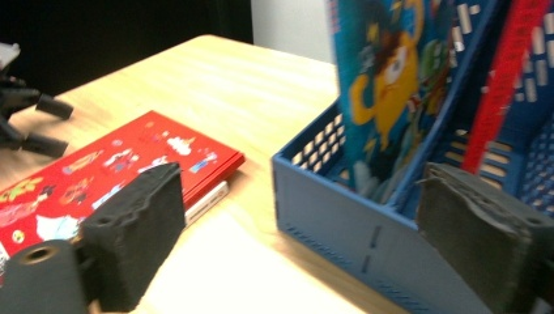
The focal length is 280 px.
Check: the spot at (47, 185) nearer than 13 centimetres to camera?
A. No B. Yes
A
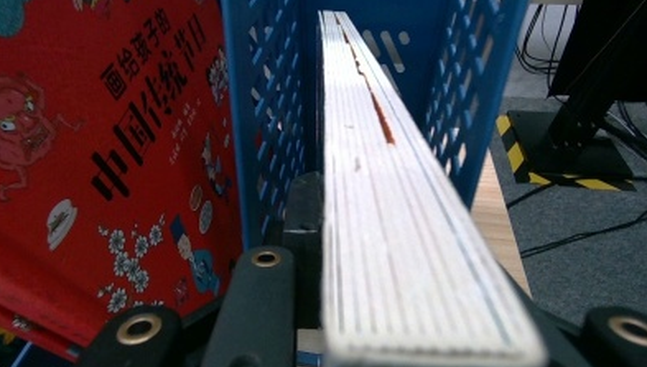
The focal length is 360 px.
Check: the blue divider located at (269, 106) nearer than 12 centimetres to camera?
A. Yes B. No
B
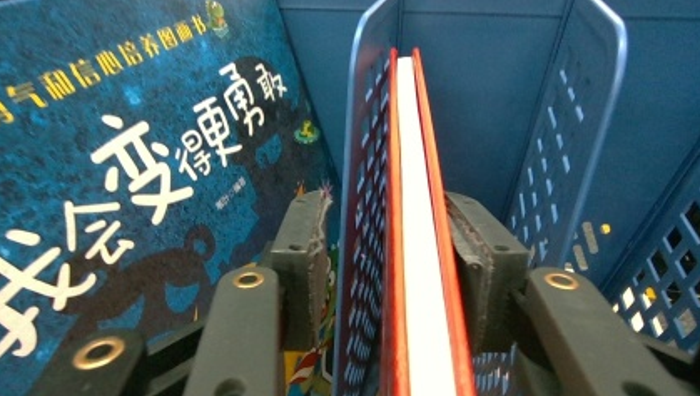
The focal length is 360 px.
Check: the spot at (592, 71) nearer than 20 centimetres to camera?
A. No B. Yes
B
